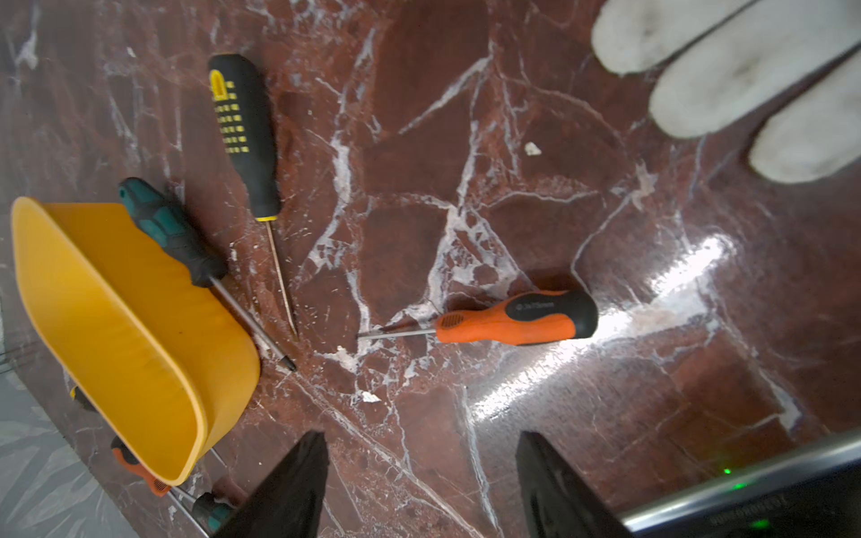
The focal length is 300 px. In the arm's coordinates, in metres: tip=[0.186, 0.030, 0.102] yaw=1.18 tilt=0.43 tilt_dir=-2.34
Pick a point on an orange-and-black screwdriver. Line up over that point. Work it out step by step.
Orange-and-black screwdriver: at (512, 318)
Going straight down, the gripper lands at: (480, 326)
Offset right in the image ≈ 0.016 m
Offset up in the image ≈ 0.008 m
Image right, in the arm's axes = (cos(yaw), sin(yaw)) = (cos(1.18), sin(1.18)) = (0.381, 0.925)
Image up, in the arm's axes = (-sin(yaw), cos(yaw)) = (-0.925, 0.381)
Move = offset right × image right + offset up × image up = 0.016 × (0.381, 0.925) + 0.008 × (-0.925, 0.381) = (-0.001, 0.018) m
Goal = tip + move = (0.186, 0.030) + (-0.001, 0.018) = (0.185, 0.048) m
Length of the move = √((-0.001)² + 0.018²) = 0.018 m
Lined up to begin with (within 0.02 m)? 0.018 < 0.02, so yes
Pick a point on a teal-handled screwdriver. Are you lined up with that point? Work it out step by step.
Teal-handled screwdriver: at (172, 233)
Going straight down, the gripper lands at: (480, 326)
Offset right in the image ≈ -0.250 m
Offset up in the image ≈ 0.027 m
Image right, in the arm's axes = (cos(yaw), sin(yaw)) = (cos(1.18), sin(1.18)) = (0.381, 0.925)
Image up, in the arm's axes = (-sin(yaw), cos(yaw)) = (-0.925, 0.381)
Move = offset right × image right + offset up × image up = -0.250 × (0.381, 0.925) + 0.027 × (-0.925, 0.381) = (-0.120, -0.221) m
Goal = tip + move = (0.186, 0.030) + (-0.120, -0.221) = (0.066, -0.191) m
Length of the move = √((-0.120)² + (-0.221)²) = 0.251 m
Lined up (within 0.02 m)? 0.251 ≥ 0.02, so no
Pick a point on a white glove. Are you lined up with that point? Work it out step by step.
White glove: at (722, 84)
Going straight down, the gripper lands at: (480, 326)
Offset right in the image ≈ 0.082 m
Offset up in the image ≈ 0.105 m
Image right, in the arm's axes = (cos(yaw), sin(yaw)) = (cos(1.18), sin(1.18)) = (0.381, 0.925)
Image up, in the arm's axes = (-sin(yaw), cos(yaw)) = (-0.925, 0.381)
Move = offset right × image right + offset up × image up = 0.082 × (0.381, 0.925) + 0.105 × (-0.925, 0.381) = (-0.066, 0.116) m
Goal = tip + move = (0.186, 0.030) + (-0.066, 0.116) = (0.120, 0.146) m
Length of the move = √((-0.066)² + 0.116²) = 0.133 m
Lined up (within 0.02 m)? 0.133 ≥ 0.02, so no
